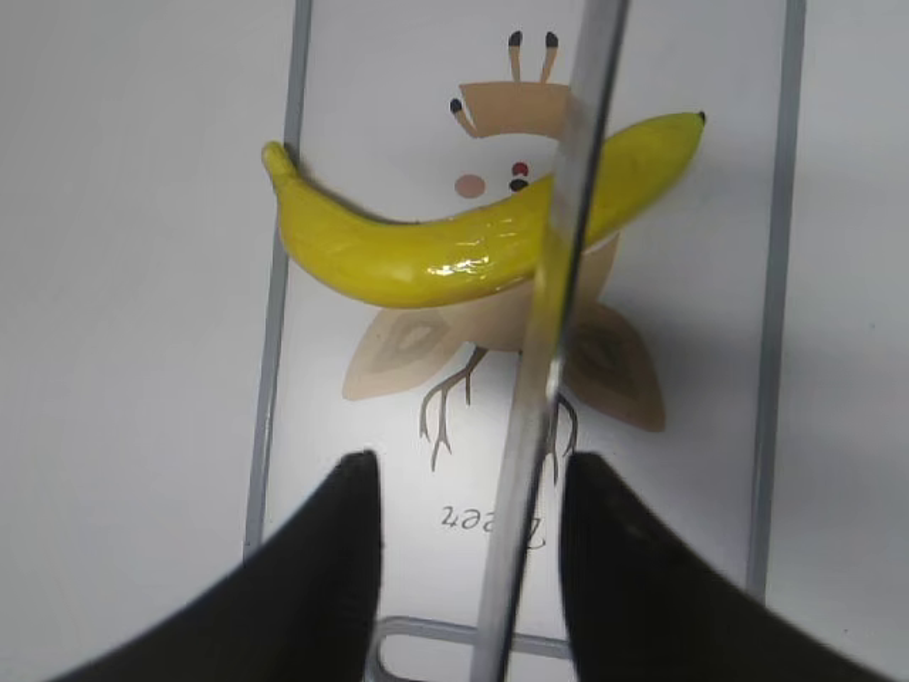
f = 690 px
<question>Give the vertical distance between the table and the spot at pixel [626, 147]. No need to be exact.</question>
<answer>0.03 meters</answer>
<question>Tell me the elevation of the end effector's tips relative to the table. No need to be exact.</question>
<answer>0.19 meters</answer>
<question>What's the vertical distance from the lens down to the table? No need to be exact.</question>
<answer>0.31 meters</answer>
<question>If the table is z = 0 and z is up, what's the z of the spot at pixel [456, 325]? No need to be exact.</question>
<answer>0.00 meters</answer>
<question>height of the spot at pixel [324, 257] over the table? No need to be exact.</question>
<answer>0.03 meters</answer>
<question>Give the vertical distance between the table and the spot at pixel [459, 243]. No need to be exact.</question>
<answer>0.04 meters</answer>
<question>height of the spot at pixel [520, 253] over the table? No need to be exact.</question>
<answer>0.03 meters</answer>
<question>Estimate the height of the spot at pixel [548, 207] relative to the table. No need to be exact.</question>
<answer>0.04 meters</answer>
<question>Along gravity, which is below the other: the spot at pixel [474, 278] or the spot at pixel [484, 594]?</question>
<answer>The spot at pixel [484, 594]</answer>
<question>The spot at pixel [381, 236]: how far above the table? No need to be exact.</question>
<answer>0.03 meters</answer>
